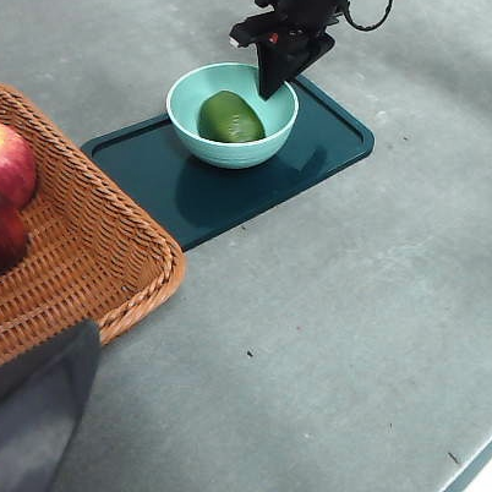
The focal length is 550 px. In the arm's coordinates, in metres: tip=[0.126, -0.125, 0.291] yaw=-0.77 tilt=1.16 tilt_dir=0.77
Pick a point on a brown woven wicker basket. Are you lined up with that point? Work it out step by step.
Brown woven wicker basket: at (99, 262)
Spot straight below the gripper: below the picture
Error right in the picture ≈ -0.151 m
Error up in the picture ≈ 0.217 m
Picture right, in the arm's axes = (cos(yaw), sin(yaw)) = (cos(-0.77), sin(-0.77)) = (0.718, -0.696)
Picture up, in the arm's axes = (-sin(yaw), cos(yaw)) = (0.696, 0.718)
Move = error right × picture right + error up × picture up = -0.151 × (0.718, -0.696) + 0.217 × (0.696, 0.718) = (0.043, 0.261) m
Goal = tip + move = (0.126, -0.125) + (0.043, 0.261) = (0.169, 0.136) m
Length of the move = √(0.043² + 0.261²) = 0.265 m
Lined up (within 0.02 m)? 0.265 ≥ 0.02, so no
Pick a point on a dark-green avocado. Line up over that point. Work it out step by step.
Dark-green avocado: at (228, 119)
Spot straight below the gripper: below the picture
Error right in the picture ≈ -0.062 m
Error up in the picture ≈ 0.364 m
Picture right, in the arm's axes = (cos(yaw), sin(yaw)) = (cos(-0.77), sin(-0.77)) = (0.718, -0.696)
Picture up, in the arm's axes = (-sin(yaw), cos(yaw)) = (0.696, 0.718)
Move = error right × picture right + error up × picture up = -0.062 × (0.718, -0.696) + 0.364 × (0.696, 0.718) = (0.209, 0.305) m
Goal = tip + move = (0.126, -0.125) + (0.209, 0.305) = (0.335, 0.180) m
Length of the move = √(0.209² + 0.305²) = 0.370 m
Lined up before the move (within 0.02 m)? 0.370 ≥ 0.02, so no
